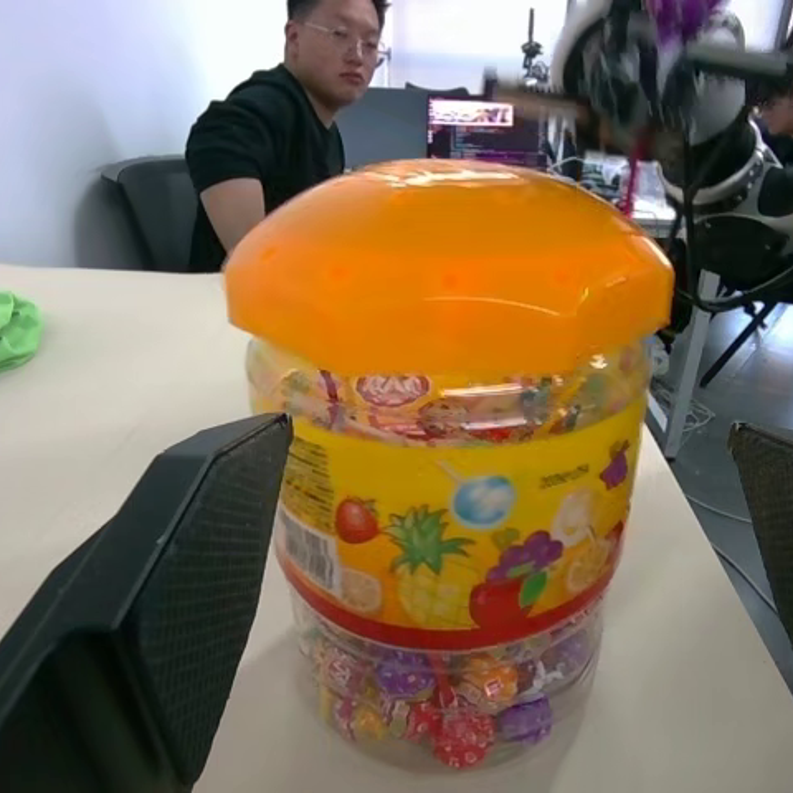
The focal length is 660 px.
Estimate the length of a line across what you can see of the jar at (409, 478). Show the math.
Physical size ≈ 19.7 cm
Endpoints: (359, 738), (471, 163)
Apparent size = √((471 - 359)² + (738 - 163)²) = 586 px
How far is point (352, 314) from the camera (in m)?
0.154
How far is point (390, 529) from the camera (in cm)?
17.4
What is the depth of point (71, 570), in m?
0.061
